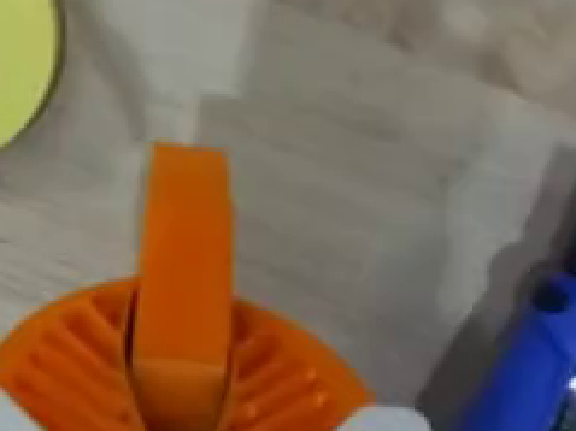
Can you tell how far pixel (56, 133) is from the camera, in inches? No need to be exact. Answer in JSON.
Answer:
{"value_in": 12}
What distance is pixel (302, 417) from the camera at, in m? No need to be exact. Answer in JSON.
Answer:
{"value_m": 0.17}
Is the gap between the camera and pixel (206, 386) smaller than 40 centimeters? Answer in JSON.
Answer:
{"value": true}
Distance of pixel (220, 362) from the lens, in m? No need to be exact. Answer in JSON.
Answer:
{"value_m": 0.17}
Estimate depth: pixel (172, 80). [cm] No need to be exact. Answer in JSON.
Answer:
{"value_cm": 31}
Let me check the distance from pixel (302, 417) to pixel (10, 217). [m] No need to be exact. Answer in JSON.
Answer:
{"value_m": 0.19}
